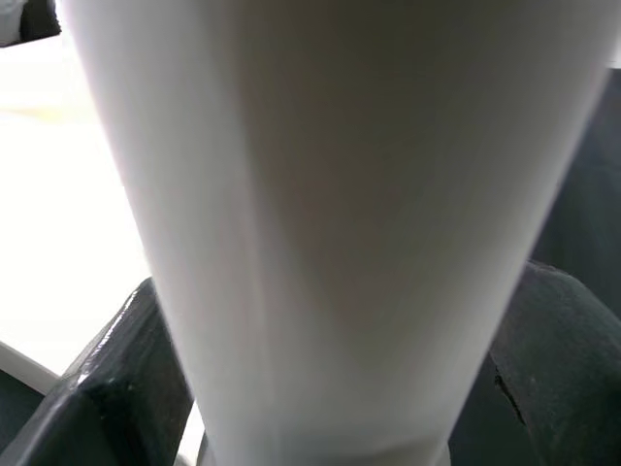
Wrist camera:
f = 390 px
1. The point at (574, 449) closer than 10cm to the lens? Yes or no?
yes
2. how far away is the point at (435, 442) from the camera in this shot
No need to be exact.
7cm
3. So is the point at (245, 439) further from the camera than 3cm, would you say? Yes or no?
yes
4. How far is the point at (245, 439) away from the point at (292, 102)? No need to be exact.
5cm
